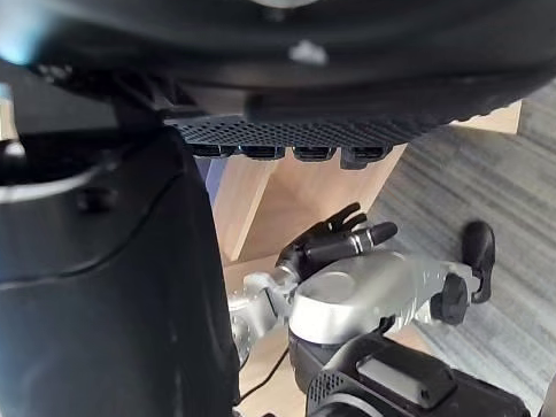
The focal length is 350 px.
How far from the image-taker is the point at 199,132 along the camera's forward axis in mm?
73

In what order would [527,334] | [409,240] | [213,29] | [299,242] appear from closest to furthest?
[213,29] → [299,242] → [527,334] → [409,240]

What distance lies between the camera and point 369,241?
0.469 m

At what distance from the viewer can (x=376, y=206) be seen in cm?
98.0

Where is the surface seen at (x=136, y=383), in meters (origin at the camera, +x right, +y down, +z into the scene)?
(-0.022, 0.027, 0.051)

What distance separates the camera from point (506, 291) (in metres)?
0.754

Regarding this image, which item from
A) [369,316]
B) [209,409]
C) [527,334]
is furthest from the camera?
[527,334]

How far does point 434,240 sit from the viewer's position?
33.92 inches

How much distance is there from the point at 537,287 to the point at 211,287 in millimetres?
852

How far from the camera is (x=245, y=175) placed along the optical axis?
0.714 meters

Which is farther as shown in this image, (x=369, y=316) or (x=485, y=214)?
(x=485, y=214)

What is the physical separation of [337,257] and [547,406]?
0.282m

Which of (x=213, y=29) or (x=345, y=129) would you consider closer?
(x=213, y=29)

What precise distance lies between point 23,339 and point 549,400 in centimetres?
24.9

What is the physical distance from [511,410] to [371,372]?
76 mm

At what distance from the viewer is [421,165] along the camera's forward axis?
2.872ft

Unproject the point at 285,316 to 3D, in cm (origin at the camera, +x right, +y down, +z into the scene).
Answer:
(1.0, 13.9, 43.6)

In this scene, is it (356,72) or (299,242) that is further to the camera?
(299,242)

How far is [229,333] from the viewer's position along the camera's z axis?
7.4cm

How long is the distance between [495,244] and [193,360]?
2.803 feet

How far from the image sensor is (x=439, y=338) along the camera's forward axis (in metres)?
0.870

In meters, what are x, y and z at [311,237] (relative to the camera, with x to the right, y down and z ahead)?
(0.047, 0.041, 0.479)

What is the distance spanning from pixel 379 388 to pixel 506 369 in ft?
2.488
